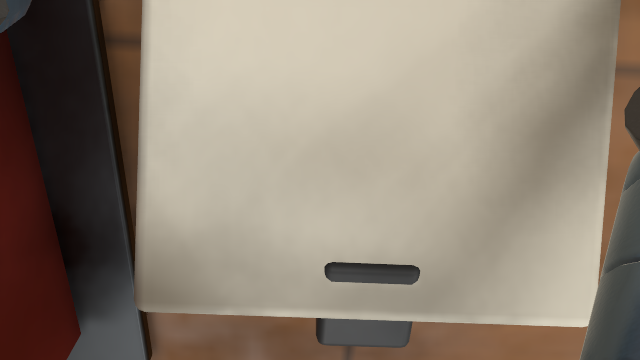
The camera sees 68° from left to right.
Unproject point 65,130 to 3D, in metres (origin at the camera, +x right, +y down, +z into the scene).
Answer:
(-0.096, -0.019, 0.180)

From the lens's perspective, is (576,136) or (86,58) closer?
(576,136)

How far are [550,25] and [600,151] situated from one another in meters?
0.037

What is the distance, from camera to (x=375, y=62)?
5.00 inches

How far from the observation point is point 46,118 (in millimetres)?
177

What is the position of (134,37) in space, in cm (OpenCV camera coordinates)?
(-6.7, -5.1, 17.1)

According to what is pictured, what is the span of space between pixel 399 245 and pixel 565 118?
0.186 feet

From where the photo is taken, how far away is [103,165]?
18.7 centimetres

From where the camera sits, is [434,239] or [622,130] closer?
[434,239]

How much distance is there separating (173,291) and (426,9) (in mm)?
101

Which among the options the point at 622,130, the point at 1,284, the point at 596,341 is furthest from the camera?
the point at 622,130

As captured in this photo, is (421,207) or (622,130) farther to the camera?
(622,130)

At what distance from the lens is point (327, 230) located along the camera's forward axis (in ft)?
0.423

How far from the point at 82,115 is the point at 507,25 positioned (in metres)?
0.148

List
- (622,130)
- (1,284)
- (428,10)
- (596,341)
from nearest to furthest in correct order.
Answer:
(596,341)
(428,10)
(1,284)
(622,130)

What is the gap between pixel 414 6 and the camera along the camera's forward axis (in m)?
0.127

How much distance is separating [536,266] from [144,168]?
0.110 metres

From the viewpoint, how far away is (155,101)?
0.411ft

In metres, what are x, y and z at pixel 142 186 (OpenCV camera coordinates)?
(-0.047, 0.002, 0.127)

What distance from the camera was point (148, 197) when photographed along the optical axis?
0.127 meters

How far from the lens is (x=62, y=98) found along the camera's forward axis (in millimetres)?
174

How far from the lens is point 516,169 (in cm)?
13.0

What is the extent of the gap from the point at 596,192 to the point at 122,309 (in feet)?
0.655
